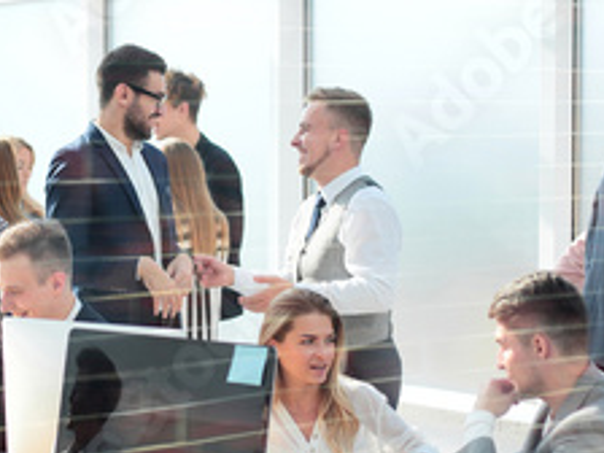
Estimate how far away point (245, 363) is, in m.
2.035
